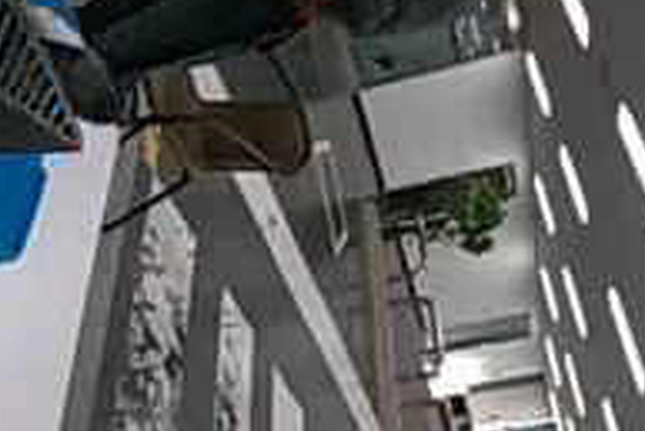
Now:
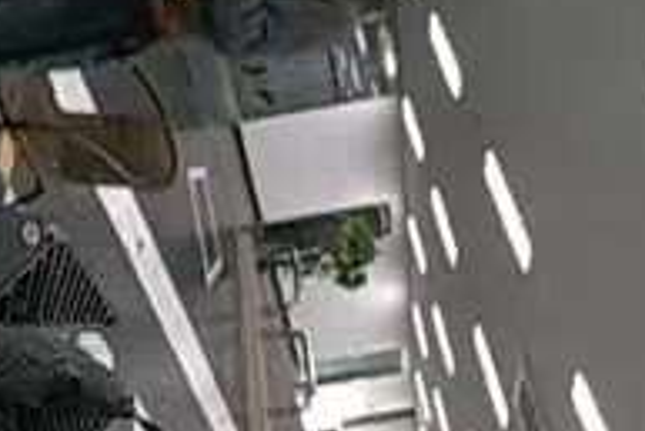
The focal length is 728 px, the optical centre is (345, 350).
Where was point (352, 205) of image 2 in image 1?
[476, 168]
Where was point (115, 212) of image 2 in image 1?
[249, 193]
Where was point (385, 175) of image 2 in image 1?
[510, 134]
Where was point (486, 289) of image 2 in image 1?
[620, 247]
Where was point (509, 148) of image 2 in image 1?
[642, 93]
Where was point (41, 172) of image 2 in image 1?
[187, 162]
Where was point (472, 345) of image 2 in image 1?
[607, 307]
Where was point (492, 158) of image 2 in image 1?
[626, 110]
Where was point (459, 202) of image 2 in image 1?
[589, 158]
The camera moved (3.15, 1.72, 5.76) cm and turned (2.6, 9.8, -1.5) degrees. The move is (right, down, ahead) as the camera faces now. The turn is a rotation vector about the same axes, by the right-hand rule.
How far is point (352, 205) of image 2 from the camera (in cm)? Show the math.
Same point in image 1: (476, 168)
Lens distortion: small
Without the rotation = (476, 168) rotated by (-2.6, -9.8, 1.5) degrees = (354, 207)
Shift in x = 354 − 352 = 2 px, too small to triangulate
Depth ≈ 1127.1 cm
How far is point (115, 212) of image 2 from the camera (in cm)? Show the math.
Same point in image 1: (249, 193)
Lens distortion: small
Without the rotation = (249, 193) rotated by (-2.6, -9.8, 1.5) degrees = (123, 218)
Shift in x = 123 − 115 = 8 px, too small to triangulate
Depth ≈ 424.0 cm
